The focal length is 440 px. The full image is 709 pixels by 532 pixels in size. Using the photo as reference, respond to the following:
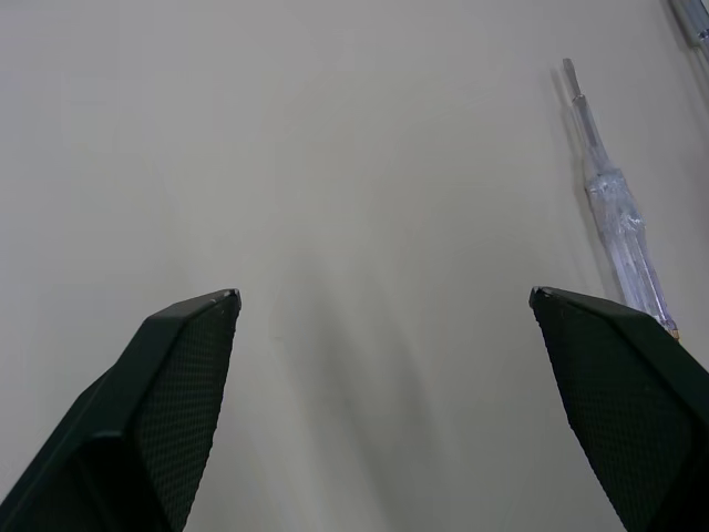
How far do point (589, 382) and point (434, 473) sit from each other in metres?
0.08

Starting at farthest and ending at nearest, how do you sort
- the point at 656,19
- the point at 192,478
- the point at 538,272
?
the point at 656,19, the point at 538,272, the point at 192,478

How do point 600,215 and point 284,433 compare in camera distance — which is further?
point 600,215

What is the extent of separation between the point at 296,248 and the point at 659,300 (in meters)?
0.14

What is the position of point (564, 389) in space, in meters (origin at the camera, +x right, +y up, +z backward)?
(0.044, -0.025, -0.088)

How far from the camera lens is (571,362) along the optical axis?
85 millimetres

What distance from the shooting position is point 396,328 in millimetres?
156

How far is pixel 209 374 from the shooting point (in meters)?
0.08

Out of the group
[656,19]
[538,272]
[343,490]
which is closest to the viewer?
[343,490]

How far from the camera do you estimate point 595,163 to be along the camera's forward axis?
17.8 cm

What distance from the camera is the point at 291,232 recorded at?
0.17 meters

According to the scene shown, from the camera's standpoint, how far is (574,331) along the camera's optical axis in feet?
0.27

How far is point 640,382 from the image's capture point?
0.06m

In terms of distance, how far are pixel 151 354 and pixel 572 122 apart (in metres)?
0.19

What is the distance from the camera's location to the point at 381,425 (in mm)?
145

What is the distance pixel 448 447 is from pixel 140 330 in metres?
0.11

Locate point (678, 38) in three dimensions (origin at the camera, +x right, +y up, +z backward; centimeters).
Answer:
(15.5, 10.8, -19.9)

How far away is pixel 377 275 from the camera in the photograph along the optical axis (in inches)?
6.46

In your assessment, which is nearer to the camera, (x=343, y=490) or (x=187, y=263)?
(x=343, y=490)

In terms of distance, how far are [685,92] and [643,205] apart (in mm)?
66

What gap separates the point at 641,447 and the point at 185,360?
7.2 cm

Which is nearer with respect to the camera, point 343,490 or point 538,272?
point 343,490

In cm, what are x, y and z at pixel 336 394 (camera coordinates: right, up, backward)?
(-0.5, -4.3, -14.9)
